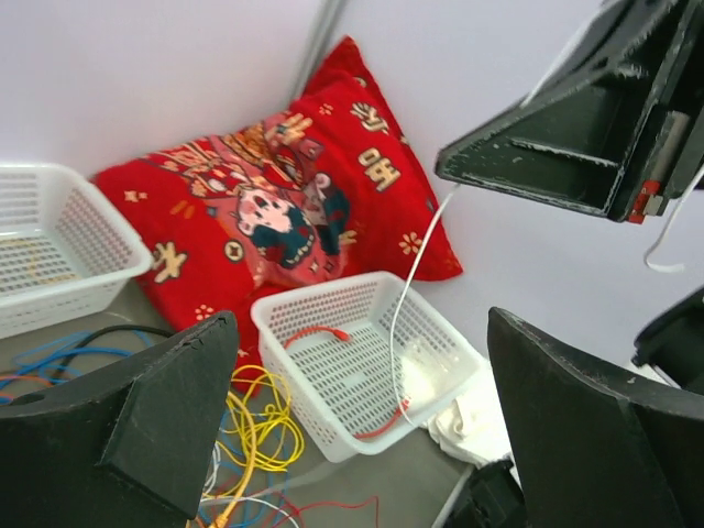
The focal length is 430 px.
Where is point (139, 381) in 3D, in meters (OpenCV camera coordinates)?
(-0.044, 0.023, 0.086)

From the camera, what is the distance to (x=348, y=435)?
499 millimetres

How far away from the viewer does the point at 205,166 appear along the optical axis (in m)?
0.718

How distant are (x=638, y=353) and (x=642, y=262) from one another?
0.283 metres

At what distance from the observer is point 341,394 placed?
26.59 inches

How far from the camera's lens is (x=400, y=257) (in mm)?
818

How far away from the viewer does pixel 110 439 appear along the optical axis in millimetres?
75

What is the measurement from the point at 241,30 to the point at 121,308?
50.9cm

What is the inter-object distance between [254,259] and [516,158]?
0.540m

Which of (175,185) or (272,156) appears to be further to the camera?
(272,156)

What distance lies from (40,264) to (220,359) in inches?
25.12

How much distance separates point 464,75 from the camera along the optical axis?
0.766 m

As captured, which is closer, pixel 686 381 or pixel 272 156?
pixel 686 381

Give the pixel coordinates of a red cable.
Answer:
(338, 333)

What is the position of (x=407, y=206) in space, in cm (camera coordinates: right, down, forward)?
(9.1, -10.6, 78.3)

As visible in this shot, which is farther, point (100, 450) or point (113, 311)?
point (113, 311)

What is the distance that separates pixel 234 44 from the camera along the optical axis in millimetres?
755

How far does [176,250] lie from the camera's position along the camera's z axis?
627mm
